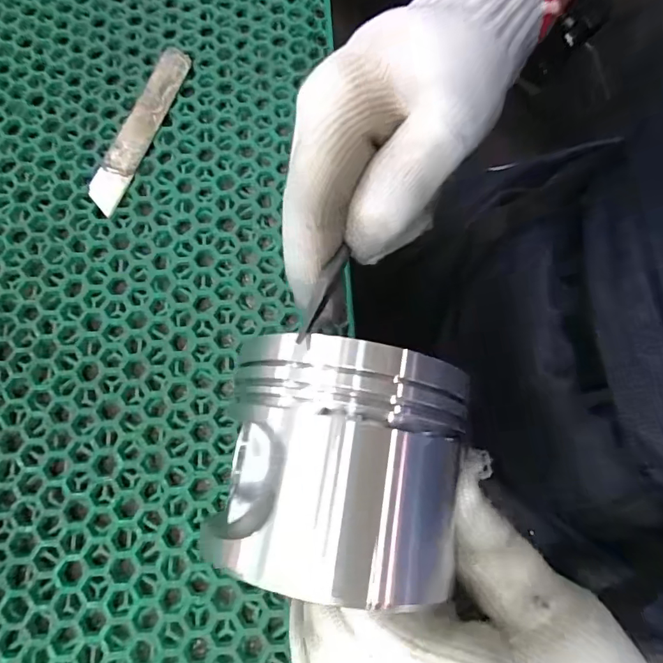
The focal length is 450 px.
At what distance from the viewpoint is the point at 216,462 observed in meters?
0.194

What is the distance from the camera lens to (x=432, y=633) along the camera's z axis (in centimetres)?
11.5

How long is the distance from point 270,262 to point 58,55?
0.178 m

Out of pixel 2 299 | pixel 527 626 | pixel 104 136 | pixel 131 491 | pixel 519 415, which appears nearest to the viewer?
pixel 527 626

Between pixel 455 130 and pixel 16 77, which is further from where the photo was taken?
pixel 16 77

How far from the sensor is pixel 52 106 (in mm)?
242

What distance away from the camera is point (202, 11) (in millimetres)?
258

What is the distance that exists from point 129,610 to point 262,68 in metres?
0.271

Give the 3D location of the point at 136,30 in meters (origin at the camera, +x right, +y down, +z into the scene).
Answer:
(-0.113, -0.173, 0.255)

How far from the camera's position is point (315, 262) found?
0.468 ft

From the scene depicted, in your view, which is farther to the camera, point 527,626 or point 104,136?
point 104,136

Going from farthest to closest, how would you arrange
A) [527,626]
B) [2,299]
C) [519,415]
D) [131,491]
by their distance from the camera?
[519,415]
[2,299]
[131,491]
[527,626]

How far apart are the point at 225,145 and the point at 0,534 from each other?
208 mm

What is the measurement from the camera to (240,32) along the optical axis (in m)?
0.254

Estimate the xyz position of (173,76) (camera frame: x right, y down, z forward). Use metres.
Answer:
(-0.087, -0.140, 0.243)

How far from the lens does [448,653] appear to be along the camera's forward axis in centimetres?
11.2

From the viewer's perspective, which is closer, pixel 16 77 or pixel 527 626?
pixel 527 626

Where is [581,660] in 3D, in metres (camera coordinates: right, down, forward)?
(0.066, 0.086, 0.120)

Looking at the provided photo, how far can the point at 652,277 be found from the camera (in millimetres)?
198

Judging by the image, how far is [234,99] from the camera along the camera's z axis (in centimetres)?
24.3

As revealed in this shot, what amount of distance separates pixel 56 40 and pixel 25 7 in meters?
0.032

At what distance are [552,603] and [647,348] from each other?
133mm

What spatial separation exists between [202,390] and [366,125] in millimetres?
129
